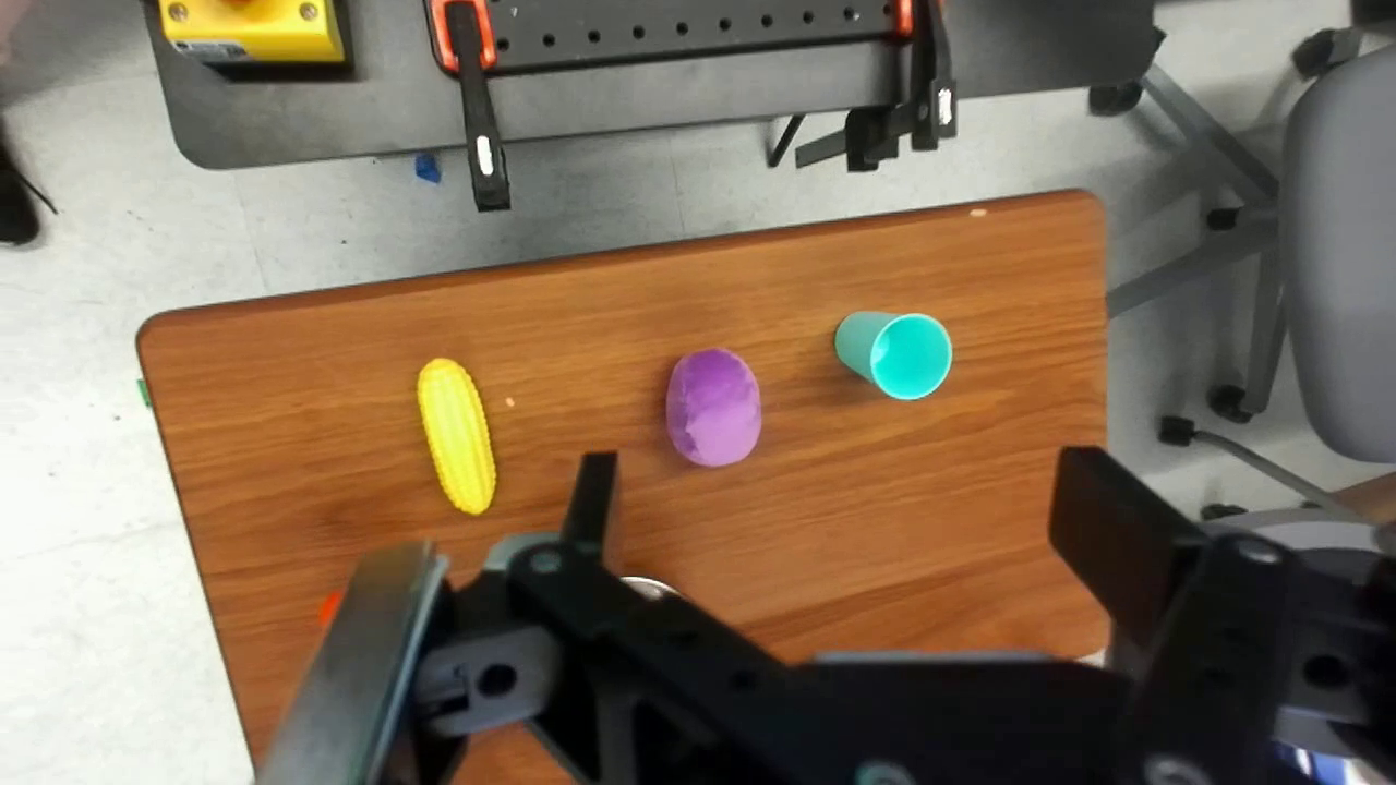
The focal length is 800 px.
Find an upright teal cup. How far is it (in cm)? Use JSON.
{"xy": [893, 355], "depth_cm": 47.2}
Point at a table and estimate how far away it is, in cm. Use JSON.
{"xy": [927, 522], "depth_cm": 56.7}
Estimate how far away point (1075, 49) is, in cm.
52.1
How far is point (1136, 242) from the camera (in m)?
1.39
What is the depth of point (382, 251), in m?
1.12
